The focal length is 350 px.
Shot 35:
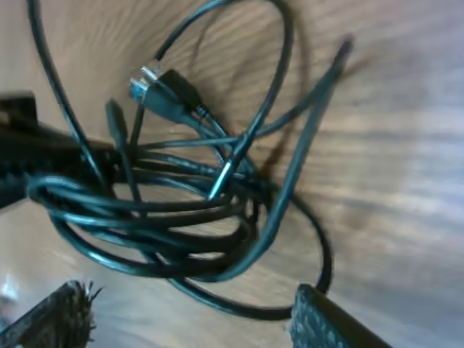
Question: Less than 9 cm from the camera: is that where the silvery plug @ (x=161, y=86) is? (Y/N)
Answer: N

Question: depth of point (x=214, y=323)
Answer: About 23.3 cm

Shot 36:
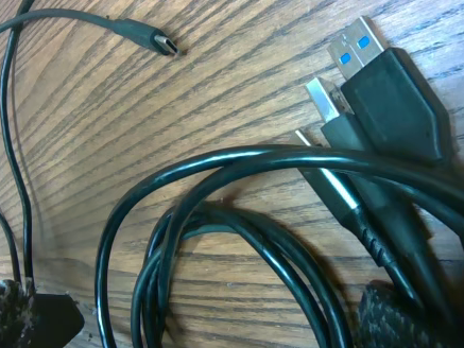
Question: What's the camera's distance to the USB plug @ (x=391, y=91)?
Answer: About 9.2 cm

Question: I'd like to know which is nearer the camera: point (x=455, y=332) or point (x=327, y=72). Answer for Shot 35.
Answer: Point (x=455, y=332)

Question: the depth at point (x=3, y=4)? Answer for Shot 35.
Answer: About 68.9 cm

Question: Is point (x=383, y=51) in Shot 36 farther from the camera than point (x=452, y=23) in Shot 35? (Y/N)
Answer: N

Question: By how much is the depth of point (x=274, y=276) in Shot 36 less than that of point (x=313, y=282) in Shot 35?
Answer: 5.7 cm

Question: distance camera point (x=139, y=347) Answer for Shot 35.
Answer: About 31.4 cm

